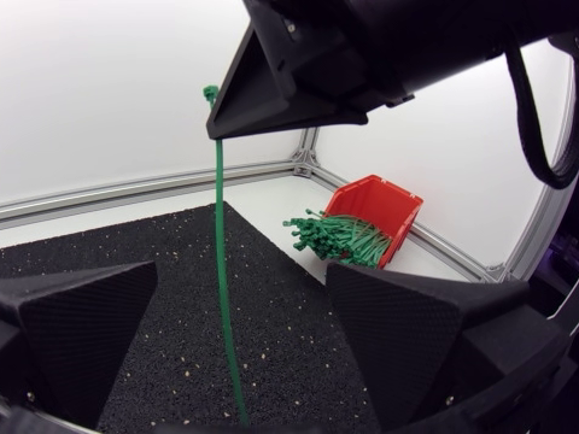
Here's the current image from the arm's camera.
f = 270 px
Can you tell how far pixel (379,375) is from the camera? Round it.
7 cm

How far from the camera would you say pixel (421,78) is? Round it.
8 cm

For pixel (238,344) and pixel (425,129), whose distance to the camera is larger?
pixel (425,129)

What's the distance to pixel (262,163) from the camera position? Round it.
77 cm

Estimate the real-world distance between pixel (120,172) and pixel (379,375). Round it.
59 cm

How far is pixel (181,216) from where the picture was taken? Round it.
49 cm

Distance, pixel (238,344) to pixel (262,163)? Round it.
56 cm

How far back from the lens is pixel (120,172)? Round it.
50 cm

